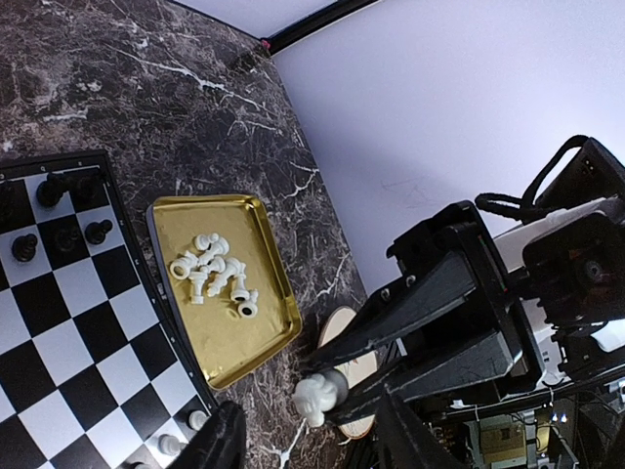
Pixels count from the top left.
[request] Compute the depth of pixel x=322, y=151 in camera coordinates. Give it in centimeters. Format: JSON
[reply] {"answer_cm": 72.7}
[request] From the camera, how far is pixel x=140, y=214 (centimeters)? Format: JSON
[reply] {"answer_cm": 26.1}
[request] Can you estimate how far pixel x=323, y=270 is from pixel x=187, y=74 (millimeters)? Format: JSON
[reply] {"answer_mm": 352}
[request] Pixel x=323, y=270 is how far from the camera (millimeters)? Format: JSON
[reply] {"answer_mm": 535}
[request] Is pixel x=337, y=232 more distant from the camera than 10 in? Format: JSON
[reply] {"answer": true}
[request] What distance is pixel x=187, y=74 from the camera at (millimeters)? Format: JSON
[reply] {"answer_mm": 370}
